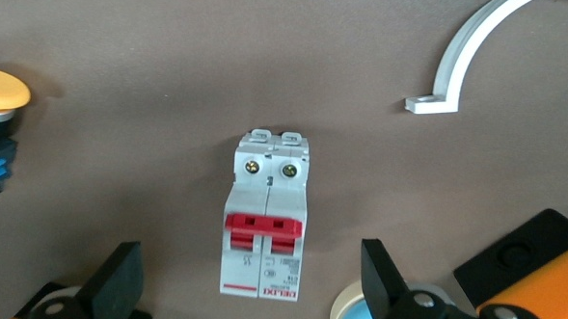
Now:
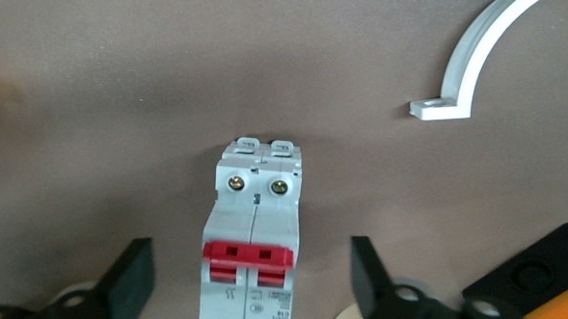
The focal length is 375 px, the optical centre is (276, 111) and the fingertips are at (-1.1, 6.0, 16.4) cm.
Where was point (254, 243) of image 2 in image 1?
[268, 215]
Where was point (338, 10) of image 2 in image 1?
[341, 16]
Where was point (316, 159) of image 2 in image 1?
[322, 149]
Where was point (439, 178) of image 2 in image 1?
[432, 167]
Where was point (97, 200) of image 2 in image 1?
[126, 186]
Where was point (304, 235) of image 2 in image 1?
[311, 217]
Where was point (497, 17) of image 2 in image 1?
[480, 24]
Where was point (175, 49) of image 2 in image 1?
[196, 51]
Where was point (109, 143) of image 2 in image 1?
[137, 134]
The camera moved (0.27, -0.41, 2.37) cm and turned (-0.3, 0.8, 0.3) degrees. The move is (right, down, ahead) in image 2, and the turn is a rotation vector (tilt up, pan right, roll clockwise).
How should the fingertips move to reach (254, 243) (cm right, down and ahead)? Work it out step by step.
Same point in image 1: (268, 215)
Lens distortion: small
With the camera's turn undone = (268, 215) rotated by (0.3, -0.8, -0.3) degrees = (263, 213)
Disparity in y = 213 - 243 = -30 px
Pixels from centre = 213 - 111 = 102 px
Depth = (focal length * move down - pixels from centre * move ahead) / disparity = (375 * (-0.41) - 102 * 2.37) / (-30) = (-153.75 - 241.74) / (-30) = -395.49 / (-30) = 13.2 cm
Right of the camera = (x - centre x) * depth / focal length = (254 - 276) * 13.2 / 375 = -0.8 cm
Down from the camera = (y - centre y) * depth / focal length = (243 - 111) * 13.2 / 375 = 4.6 cm
From the fingertips = (right, down, depth) - fingertips = (-0.8, 4.6, 13.2) - (-1.1, 6.0, 16.4) = (0.3, -1.4, -3.2) cm
If I closed now, would that point be between the fingertips? maybe
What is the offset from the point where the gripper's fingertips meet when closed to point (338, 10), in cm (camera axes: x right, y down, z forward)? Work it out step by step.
Same point in image 1: (341, 16)
Lens distortion: small
With the camera's turn undone = (341, 16) rotated by (0.3, -0.8, -0.3) degrees = (335, 14)
Disparity in y = 14 - 10 = 4 px, too small to triangulate
Depth by eye ≈ 17.7 cm
Right of the camera = (x - centre x) * depth / focal length = (338 - 276) * 17.7 / 375 = 2.9 cm
Down from the camera = (y - centre y) * depth / focal length = (10 - 111) * 17.7 / 375 = -4.8 cm
From the fingertips = (right, down, depth) - fingertips = (2.9, -4.8, 17.7) - (-1.1, 6.0, 16.4) = (4.0, -10.8, 1.3) cm
If I closed now, would that point be between the fingertips? no
